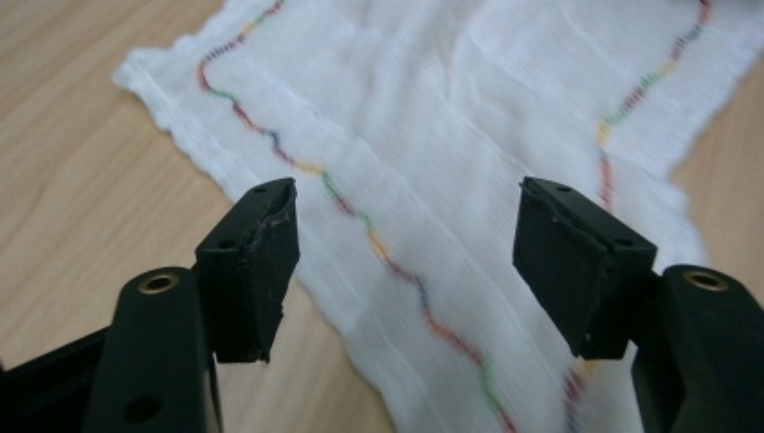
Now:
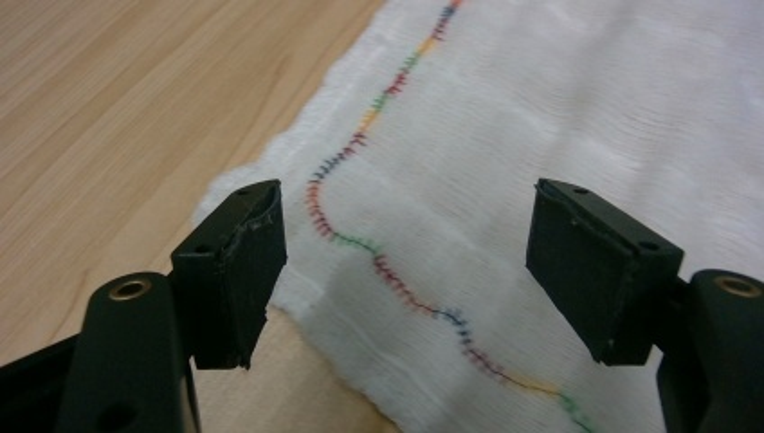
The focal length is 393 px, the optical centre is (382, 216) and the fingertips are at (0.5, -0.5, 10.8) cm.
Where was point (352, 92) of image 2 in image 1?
[241, 14]
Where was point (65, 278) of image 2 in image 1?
[26, 189]
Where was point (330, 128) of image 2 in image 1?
[222, 33]
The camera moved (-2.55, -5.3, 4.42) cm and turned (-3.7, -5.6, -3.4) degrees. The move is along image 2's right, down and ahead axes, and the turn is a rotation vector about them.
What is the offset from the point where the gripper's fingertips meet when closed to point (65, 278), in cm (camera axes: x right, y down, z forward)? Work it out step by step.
Same point in image 1: (26, 189)
Lens distortion: small
With the camera's turn undone = (26, 189) rotated by (3.7, 5.6, 3.4) degrees = (91, 148)
Shift in y = 148 - 278 = -130 px
Pixels from centre = 148 - 216 = -68 px
Depth = (focal length * move down - pixels from centre * move ahead) / shift = (393 * (-5.3) - (-68) * 4.42) / (-130) = (-2082.9 - (-300.56)) / (-130) = -1782.34 / (-130) = 13.7 cm
Right of the camera: about -11.2 cm
Down from the camera: about 2.2 cm
Offset = (right, down, depth) - fingertips = (-11.2, 2.2, 13.7) - (0.5, -0.5, 10.8) = (-11.7, 2.7, 2.9) cm
If I closed now, would that point be between the fingertips? no
